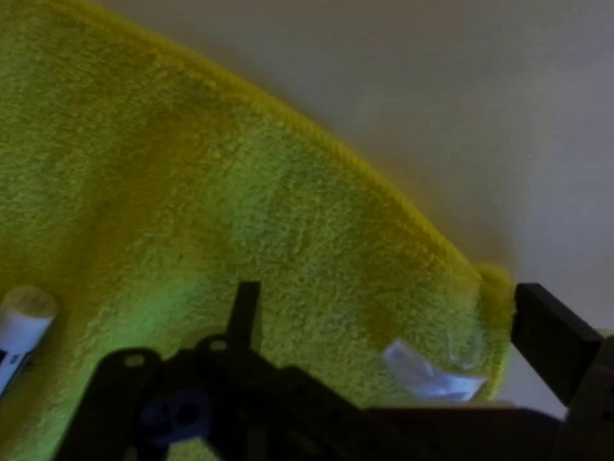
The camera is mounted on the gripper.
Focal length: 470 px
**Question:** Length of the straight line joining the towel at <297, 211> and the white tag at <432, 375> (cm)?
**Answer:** 7.5 cm

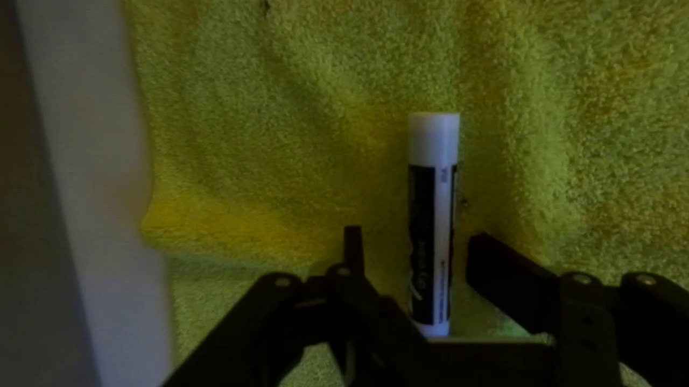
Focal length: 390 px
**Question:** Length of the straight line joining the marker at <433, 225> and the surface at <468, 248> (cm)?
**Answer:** 2.7 cm

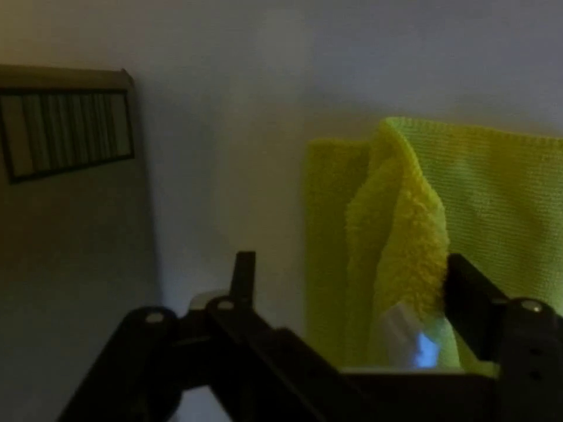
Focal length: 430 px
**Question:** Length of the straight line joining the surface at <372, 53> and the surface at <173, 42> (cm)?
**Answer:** 10.2 cm

